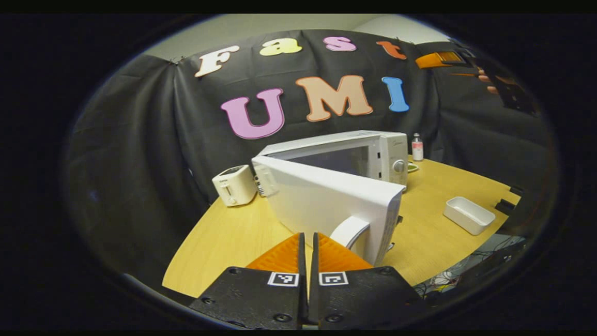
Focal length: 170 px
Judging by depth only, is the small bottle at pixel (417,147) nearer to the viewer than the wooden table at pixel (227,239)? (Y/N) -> N.
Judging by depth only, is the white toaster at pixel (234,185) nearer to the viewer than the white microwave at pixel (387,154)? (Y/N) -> N.
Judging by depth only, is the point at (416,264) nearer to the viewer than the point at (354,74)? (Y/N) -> Y.
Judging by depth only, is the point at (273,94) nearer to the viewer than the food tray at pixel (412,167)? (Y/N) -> N.
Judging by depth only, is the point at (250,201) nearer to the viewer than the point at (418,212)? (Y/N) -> N.
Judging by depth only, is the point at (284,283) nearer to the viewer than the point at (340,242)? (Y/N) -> Y.
